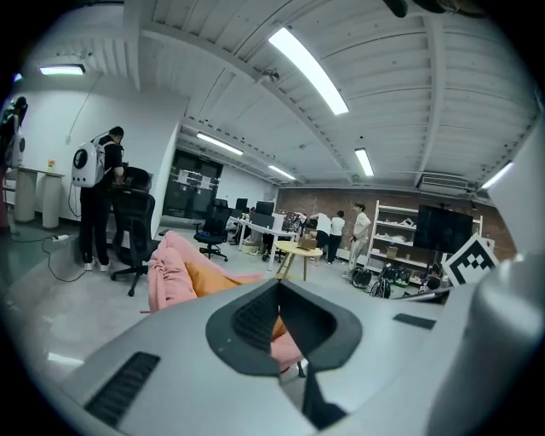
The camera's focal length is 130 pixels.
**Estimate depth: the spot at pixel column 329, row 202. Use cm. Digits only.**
447.9

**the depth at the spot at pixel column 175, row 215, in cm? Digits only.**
368.6

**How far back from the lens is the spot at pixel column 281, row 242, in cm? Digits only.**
157.3

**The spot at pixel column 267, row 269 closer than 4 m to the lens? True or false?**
true

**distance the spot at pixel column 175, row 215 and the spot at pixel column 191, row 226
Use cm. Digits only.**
67.6

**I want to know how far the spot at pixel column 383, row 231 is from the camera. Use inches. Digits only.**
119.0

